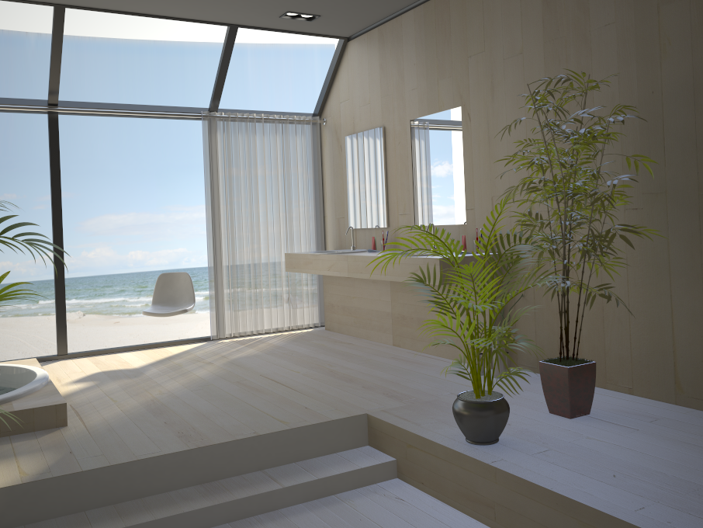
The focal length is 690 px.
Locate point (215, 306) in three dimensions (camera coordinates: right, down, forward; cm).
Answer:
(-124, 38, 627)

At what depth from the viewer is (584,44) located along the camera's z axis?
13.0 ft

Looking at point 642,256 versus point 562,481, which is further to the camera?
point 642,256

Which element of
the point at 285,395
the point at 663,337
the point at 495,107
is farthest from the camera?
the point at 495,107

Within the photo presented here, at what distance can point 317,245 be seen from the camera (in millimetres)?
6825

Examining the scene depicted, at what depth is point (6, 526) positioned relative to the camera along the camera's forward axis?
2.88 metres

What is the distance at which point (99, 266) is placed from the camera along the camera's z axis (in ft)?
51.1

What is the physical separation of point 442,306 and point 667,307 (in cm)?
132

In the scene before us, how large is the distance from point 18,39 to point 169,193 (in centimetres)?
458

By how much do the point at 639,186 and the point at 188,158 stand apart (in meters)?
13.7

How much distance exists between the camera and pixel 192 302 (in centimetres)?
584

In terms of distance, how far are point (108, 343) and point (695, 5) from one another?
1467 cm

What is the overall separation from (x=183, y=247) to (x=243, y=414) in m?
12.9

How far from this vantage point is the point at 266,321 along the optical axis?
6.57 m

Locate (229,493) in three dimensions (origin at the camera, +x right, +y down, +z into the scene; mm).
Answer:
(-549, 1028, 3161)

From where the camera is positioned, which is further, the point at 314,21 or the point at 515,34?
the point at 314,21

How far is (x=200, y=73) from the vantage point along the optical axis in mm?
16133

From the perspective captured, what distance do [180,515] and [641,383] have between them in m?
2.50

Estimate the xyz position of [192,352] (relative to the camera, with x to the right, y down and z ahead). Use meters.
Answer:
(-1.34, 0.74, 5.82)

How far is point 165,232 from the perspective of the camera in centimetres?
1606

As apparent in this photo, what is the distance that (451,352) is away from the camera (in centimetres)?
505

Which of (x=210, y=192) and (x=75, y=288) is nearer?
(x=210, y=192)

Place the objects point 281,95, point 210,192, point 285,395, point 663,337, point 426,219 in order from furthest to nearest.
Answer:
point 281,95
point 210,192
point 426,219
point 285,395
point 663,337
